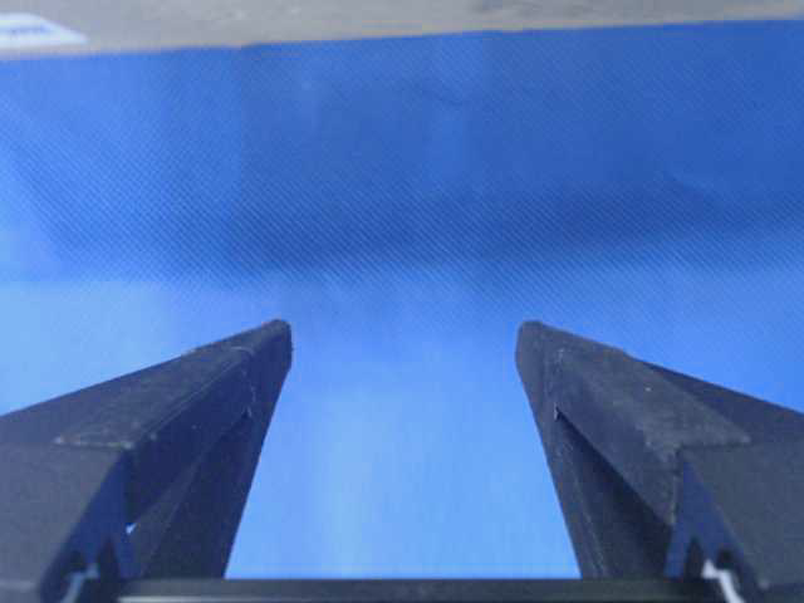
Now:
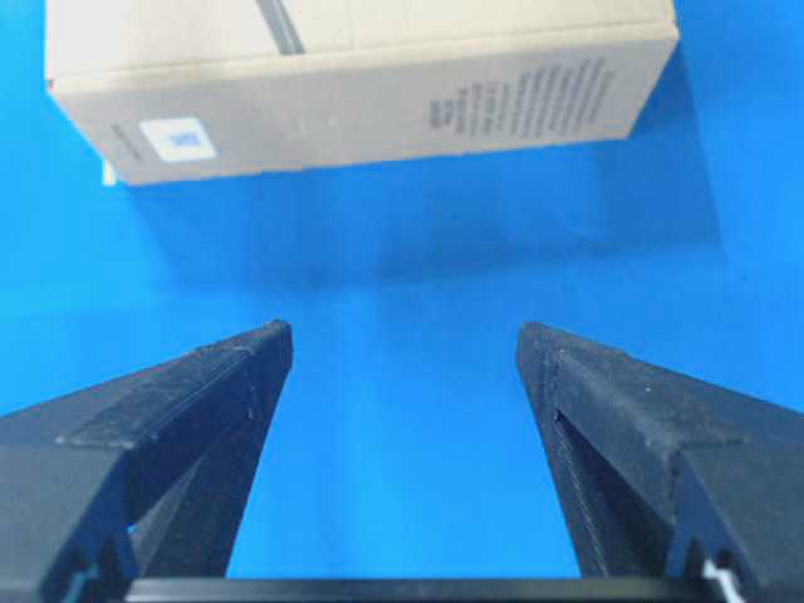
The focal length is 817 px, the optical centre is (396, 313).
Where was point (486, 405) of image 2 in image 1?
[508, 431]
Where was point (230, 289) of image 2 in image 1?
[135, 250]
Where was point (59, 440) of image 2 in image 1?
on the gripper
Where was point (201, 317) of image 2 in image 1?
[96, 292]
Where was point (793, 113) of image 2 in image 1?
out of view
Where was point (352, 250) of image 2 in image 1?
[319, 193]
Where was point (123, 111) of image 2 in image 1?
out of view
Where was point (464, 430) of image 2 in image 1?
[475, 464]
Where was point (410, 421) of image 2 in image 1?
[401, 450]
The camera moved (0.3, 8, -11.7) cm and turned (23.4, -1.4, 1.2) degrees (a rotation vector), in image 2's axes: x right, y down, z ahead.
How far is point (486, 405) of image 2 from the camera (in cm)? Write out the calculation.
In image 1: (508, 431)
Lens distortion: small
Without the rotation = (508, 431) rotated by (-23.4, 1.4, -1.2) degrees = (555, 814)
Shift in y = 814 - 405 = 409 px
Pixels from centre = 814 - 313 = 501 px
Depth = (focal length × move down - pixels from centre × move ahead) / shift = (817 × 8 - 501 × (-11.7)) / 409 = (6536 - (-5861.7)) / 409 = 12397.7 / 409 = 30.3 cm
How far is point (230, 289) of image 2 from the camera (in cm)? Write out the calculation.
In image 1: (135, 250)
Lens distortion: small
Without the rotation = (135, 250) rotated by (-23.4, 1.4, -1.2) degrees = (146, 599)
Shift in y = 599 - 289 = 310 px
Pixels from centre = 599 - 313 = 286 px
Depth = (focal length × move down - pixels from centre × move ahead) / shift = (817 × 8 - 286 × (-11.7)) / 310 = (6536 - (-3346.2)) / 310 = 9882.2 / 310 = 31.9 cm
